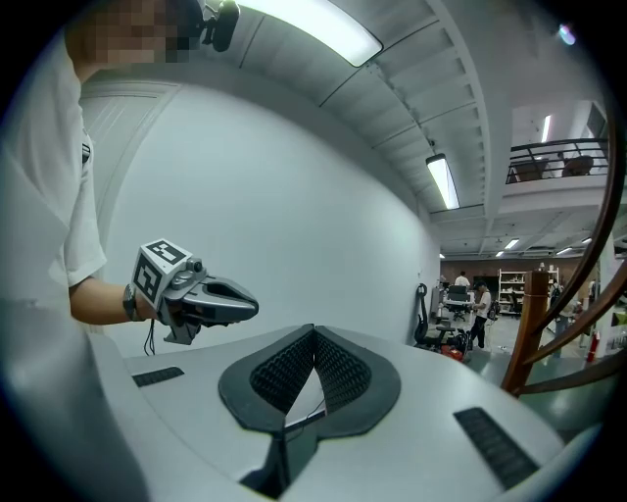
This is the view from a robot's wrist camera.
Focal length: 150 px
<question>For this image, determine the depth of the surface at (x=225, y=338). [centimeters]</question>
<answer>~55.2 centimeters</answer>
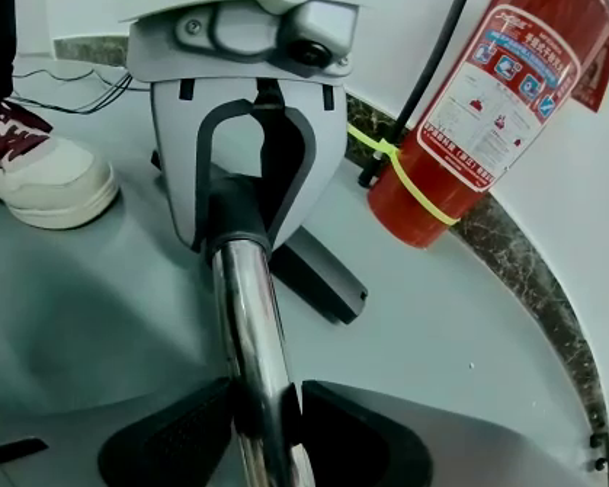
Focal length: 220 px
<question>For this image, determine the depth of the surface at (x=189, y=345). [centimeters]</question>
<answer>~14.0 centimeters</answer>
